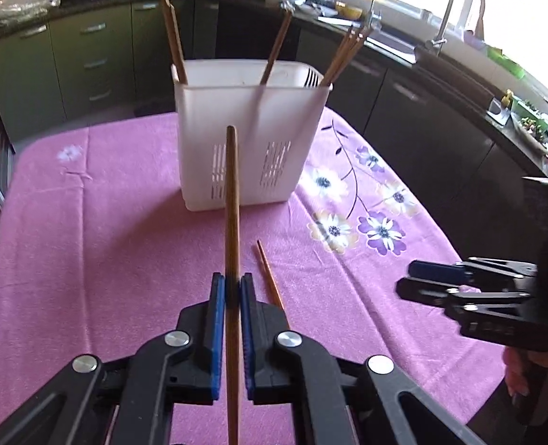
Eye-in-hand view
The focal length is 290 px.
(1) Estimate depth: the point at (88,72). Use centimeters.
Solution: 125.4 centimeters
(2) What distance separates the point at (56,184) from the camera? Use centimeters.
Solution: 31.0 centimeters
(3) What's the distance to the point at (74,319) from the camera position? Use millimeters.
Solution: 216 millimeters
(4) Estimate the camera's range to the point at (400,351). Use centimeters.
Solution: 26.6 centimeters
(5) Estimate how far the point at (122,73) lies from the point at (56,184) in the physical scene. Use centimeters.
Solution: 150.8 centimeters
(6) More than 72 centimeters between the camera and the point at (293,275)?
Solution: nope
